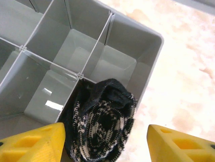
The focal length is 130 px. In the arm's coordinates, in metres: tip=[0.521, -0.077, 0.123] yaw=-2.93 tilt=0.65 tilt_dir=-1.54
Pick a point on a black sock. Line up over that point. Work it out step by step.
Black sock: pixel (101, 124)
Where the gripper would land: (102, 126)
Gap right in the image ≈ -0.001 m
Gap up in the image ≈ 0.001 m
Image right, in the arm's axes = (cos(yaw), sin(yaw)) = (cos(-2.93), sin(-2.93)) = (-0.978, -0.210)
Image up, in the arm's axes = (-sin(yaw), cos(yaw)) = (0.210, -0.978)
Move = gap right × image right + gap up × image up = -0.001 × (-0.978, -0.210) + 0.001 × (0.210, -0.978) = (0.001, -0.001) m
Goal = tip + move = (0.521, -0.077) + (0.001, -0.001) = (0.522, -0.078) m
Distance to move = √(0.001² + (-0.001)²) = 0.001 m
Lined up to begin with (within 0.02 m)? 0.001 < 0.02, so yes
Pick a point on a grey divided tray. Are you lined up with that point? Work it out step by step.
Grey divided tray: pixel (148, 64)
Where the gripper would land: (102, 126)
Gap right in the image ≈ 0.054 m
Gap up in the image ≈ 0.065 m
Image right, in the arm's axes = (cos(yaw), sin(yaw)) = (cos(-2.93), sin(-2.93)) = (-0.978, -0.210)
Image up, in the arm's axes = (-sin(yaw), cos(yaw)) = (0.210, -0.978)
Move = gap right × image right + gap up × image up = 0.054 × (-0.978, -0.210) + 0.065 × (0.210, -0.978) = (-0.039, -0.075) m
Goal = tip + move = (0.521, -0.077) + (-0.039, -0.075) = (0.482, -0.152) m
Distance to move = √((-0.039)² + (-0.075)²) = 0.085 m
Lined up (within 0.02 m)? 0.085 ≥ 0.02, so no
